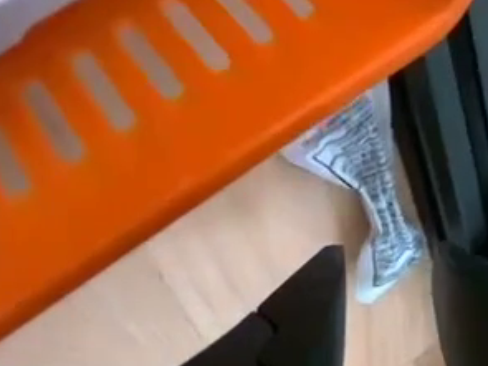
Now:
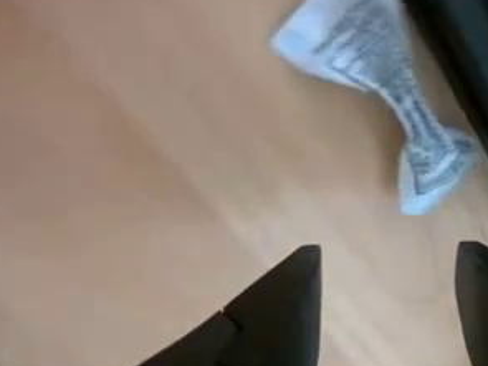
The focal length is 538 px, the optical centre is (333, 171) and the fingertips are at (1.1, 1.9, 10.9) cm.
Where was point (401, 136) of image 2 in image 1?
[365, 233]
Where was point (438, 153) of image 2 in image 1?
[399, 250]
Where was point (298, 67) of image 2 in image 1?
[289, 157]
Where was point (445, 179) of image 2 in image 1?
[399, 274]
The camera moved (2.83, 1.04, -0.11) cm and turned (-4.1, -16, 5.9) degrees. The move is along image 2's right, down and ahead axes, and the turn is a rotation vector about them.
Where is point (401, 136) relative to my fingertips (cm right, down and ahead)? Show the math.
In image 1: (365, 233)
Lens distortion: small
With the camera's turn undone = (365, 233) rotated by (4.1, 16, -5.9) degrees = (526, 185)
Shift in x = 526 - 401 = 125 px
Pixels from centre = 526 - 333 = 193 px
Depth = (focal length * move right - pixels from centre * move ahead) / shift = (538 * 2.83 - 193 * (-0.11)) / 125 = (1522.54 - (-21.23)) / 125 = 1543.77 / 125 = 12.4 cm
Right of the camera = (x - centre x) * depth / focal length = (401 - 333) * 12.4 / 538 = 1.6 cm
Down from the camera = (y - centre y) * depth / focal length = (136 - 171) * 12.4 / 538 = -0.8 cm
Offset = (right, down, depth) - fingertips = (1.6, -0.8, 12.4) - (1.1, 1.9, 10.9) = (0.5, -2.7, 1.5) cm
Between the fingers? no
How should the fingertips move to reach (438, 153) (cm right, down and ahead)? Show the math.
In image 1: (399, 250)
Lens distortion: small
With the camera's turn undone = (399, 250) rotated by (4.1, 16, -5.9) degrees = (567, 200)
Shift in x = 567 - 438 = 129 px
Pixels from centre = 567 - 333 = 234 px
Depth = (focal length * move right - pixels from centre * move ahead) / shift = (538 * 2.83 - 234 * (-0.11)) / 129 = (1522.54 - (-25.74)) / 129 = 1548.28 / 129 = 12.0 cm
Right of the camera = (x - centre x) * depth / focal length = (438 - 333) * 12.0 / 538 = 2.3 cm
Down from the camera = (y - centre y) * depth / focal length = (153 - 171) * 12.0 / 538 = -0.4 cm
Offset = (right, down, depth) - fingertips = (2.3, -0.4, 12.0) - (1.1, 1.9, 10.9) = (1.2, -2.3, 1.1) cm
Between the fingers? no
